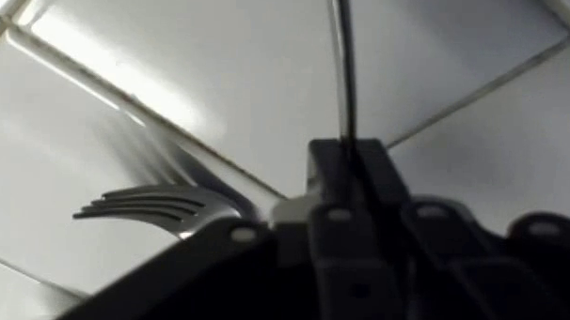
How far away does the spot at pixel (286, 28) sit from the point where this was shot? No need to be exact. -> 0.18m
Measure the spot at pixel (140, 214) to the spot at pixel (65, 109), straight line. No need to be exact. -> 0.05m
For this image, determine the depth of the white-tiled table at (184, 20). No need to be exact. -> 0.18m
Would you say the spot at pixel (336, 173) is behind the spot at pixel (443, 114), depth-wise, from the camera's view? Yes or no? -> No
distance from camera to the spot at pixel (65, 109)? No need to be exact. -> 0.20m
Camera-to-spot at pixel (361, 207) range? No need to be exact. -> 0.14m
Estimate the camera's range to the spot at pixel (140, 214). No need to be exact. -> 0.23m
